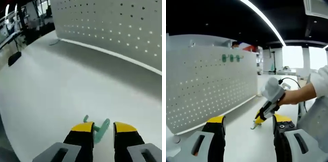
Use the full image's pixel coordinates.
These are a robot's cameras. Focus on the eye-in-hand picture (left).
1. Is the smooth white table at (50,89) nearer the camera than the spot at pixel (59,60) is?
yes
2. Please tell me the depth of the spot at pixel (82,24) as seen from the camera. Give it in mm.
Roughly 256 mm from the viewpoint.
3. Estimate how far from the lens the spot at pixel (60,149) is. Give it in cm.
The depth is 5.4 cm.
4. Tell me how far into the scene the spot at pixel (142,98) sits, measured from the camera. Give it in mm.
The spot at pixel (142,98) sits about 148 mm away.
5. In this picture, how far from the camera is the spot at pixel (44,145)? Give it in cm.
I'd say 13.0 cm.
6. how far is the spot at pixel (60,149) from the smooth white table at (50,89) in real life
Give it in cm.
approx 17.1 cm
